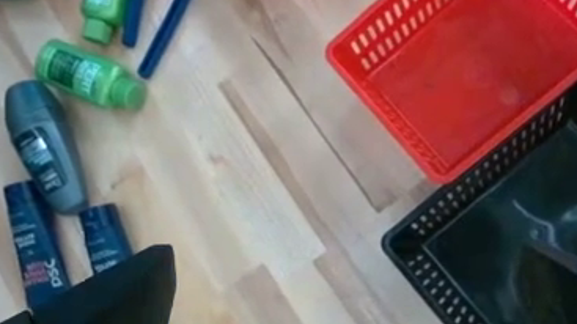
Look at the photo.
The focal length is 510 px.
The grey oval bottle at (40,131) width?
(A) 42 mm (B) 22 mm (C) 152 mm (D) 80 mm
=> (A) 42 mm
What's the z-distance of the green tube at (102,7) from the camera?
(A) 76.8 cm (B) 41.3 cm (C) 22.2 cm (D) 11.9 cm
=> (B) 41.3 cm
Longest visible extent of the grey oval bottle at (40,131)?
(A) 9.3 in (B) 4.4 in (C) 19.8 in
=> (B) 4.4 in
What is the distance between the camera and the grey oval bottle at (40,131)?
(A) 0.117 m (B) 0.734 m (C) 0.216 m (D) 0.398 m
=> (D) 0.398 m
